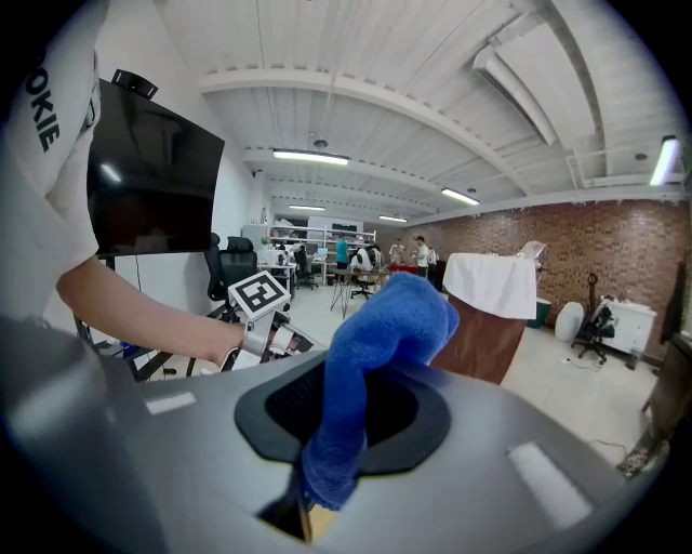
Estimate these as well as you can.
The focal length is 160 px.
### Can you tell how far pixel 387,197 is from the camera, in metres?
4.43

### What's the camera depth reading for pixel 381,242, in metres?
5.25

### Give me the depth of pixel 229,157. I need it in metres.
2.01

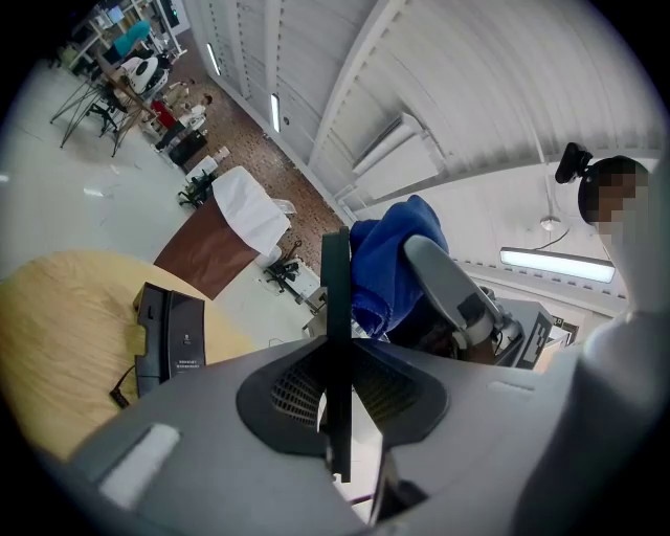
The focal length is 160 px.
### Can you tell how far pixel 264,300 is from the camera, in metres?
2.42

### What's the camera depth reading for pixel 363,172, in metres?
2.45

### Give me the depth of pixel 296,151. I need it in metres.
3.92

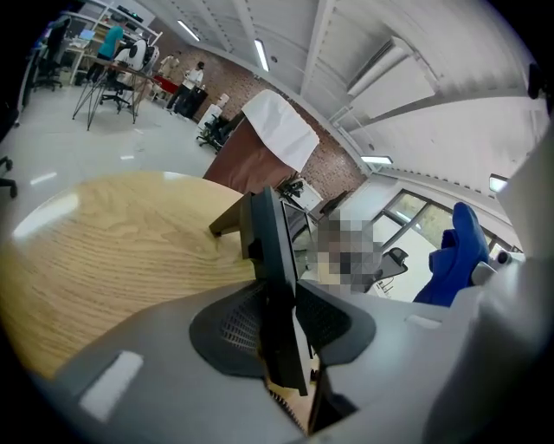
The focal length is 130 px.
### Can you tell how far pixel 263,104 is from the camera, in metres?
0.50

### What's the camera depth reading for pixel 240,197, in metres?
0.32

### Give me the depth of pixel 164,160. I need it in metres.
1.34

